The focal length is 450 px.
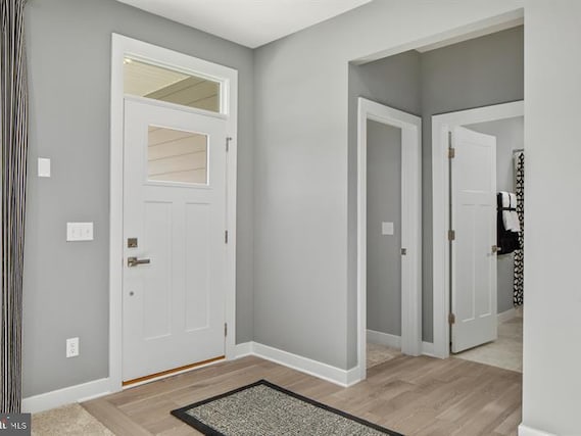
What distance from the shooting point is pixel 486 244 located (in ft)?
14.4

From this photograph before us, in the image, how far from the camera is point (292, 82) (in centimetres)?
375

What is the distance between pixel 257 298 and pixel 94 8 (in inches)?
101

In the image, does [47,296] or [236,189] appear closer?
[47,296]

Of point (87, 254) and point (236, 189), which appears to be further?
point (236, 189)

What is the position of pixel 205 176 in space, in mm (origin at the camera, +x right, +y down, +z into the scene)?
(-695, -343, 3696)

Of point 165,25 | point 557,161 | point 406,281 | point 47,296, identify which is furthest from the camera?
point 406,281

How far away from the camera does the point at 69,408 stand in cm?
284

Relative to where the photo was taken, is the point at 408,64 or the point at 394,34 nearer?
the point at 394,34

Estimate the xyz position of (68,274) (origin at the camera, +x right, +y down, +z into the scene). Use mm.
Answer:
(-1444, 366, 2930)

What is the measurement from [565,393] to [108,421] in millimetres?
2551

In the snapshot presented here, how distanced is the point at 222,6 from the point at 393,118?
162 cm

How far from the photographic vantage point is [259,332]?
401cm

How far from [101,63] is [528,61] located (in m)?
2.68

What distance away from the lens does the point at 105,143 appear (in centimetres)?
311

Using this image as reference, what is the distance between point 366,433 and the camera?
256cm

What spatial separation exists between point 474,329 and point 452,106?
205 cm

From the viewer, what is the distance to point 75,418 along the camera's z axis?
2.72 metres

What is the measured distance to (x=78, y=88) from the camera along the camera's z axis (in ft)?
9.77

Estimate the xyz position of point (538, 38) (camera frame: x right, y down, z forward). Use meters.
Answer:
(1.34, -0.97, 2.45)

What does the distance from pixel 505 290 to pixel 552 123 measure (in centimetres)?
377

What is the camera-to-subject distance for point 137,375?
3.28 m

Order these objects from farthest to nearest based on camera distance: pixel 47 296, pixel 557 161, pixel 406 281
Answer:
pixel 406 281
pixel 47 296
pixel 557 161
